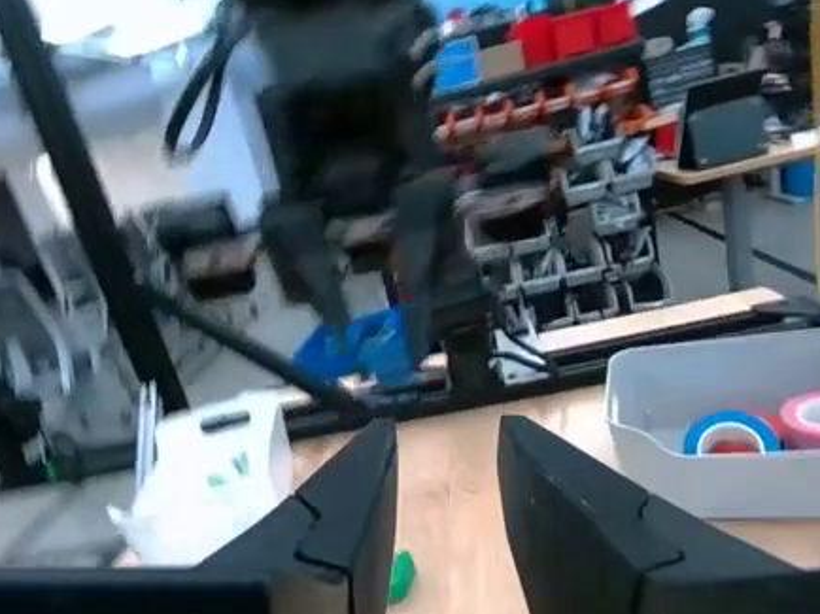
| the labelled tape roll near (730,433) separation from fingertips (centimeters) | 41.3 |
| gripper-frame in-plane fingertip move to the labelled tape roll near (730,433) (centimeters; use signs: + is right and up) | [23.9, -16.5] |
